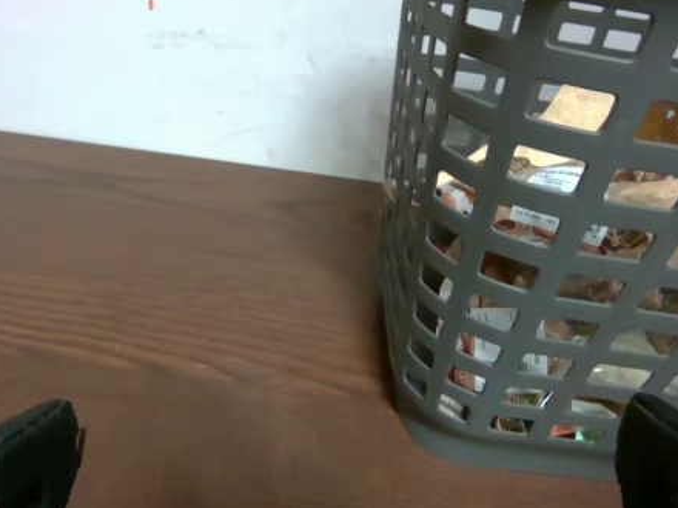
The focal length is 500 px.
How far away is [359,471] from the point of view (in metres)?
0.279

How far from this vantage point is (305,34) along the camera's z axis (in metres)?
0.535

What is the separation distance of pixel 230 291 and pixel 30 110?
396mm

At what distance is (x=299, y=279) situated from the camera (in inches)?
16.74

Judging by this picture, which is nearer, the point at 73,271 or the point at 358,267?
the point at 73,271

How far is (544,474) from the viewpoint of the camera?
298 mm

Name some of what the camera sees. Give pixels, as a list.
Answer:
- container [436,330]

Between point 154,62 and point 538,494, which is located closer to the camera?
point 538,494

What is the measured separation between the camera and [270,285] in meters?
0.412

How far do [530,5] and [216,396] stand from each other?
10.27 inches

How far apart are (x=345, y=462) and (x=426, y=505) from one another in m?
0.048

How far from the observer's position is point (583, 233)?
187mm

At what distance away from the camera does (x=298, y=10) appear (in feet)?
1.714

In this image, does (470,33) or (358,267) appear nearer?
(470,33)

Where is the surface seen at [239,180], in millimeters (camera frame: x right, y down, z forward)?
(-115, -84, 571)

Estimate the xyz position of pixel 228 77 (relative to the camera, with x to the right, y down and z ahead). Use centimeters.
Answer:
(-12.5, -20.0, 56.1)

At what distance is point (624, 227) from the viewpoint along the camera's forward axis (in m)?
0.184

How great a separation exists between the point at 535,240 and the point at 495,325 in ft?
0.147
